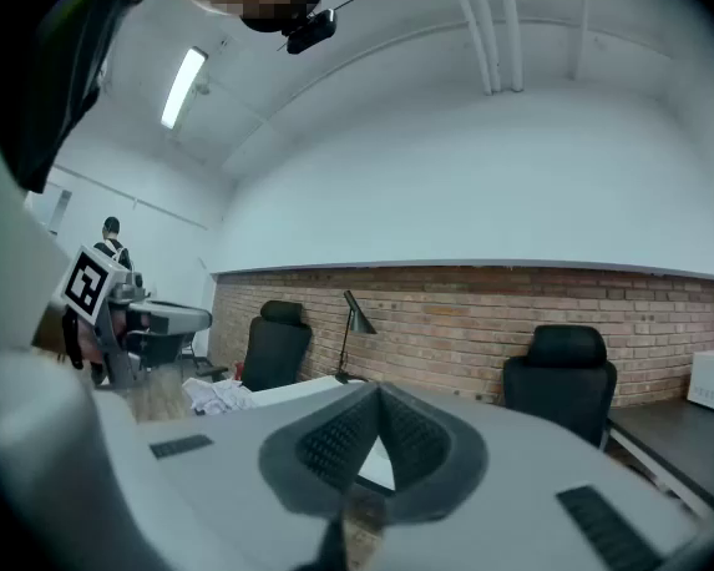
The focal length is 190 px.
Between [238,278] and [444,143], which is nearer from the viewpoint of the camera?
[444,143]

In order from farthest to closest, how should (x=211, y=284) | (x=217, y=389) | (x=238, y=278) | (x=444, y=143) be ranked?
(x=211, y=284)
(x=238, y=278)
(x=444, y=143)
(x=217, y=389)

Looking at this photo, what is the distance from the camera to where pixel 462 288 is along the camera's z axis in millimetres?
869

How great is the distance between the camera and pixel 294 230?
5.049 ft

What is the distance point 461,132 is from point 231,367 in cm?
313.0

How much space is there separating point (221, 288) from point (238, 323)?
979 mm

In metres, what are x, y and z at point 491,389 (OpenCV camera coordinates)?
(0.619, 0.493, 0.682)

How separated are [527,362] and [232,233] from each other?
3303 mm

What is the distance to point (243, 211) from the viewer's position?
7.903ft

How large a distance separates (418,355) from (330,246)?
0.869 meters

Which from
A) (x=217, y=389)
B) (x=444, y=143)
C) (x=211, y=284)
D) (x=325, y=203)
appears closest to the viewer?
(x=217, y=389)

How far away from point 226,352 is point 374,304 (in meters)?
2.164

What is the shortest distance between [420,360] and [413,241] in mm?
628

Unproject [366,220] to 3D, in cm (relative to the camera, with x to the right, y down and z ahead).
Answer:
(5.8, -40.7, 113.2)

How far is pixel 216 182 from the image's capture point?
268.9cm

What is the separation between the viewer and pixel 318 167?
1613mm

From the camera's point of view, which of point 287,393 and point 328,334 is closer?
point 287,393

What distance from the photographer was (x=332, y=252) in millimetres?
1226

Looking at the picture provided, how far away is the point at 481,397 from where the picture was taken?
2.289 feet

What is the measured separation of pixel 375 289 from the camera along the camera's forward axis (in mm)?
1145

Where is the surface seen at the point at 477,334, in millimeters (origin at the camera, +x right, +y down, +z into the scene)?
(578, 240, 781)

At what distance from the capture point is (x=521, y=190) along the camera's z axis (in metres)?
0.667
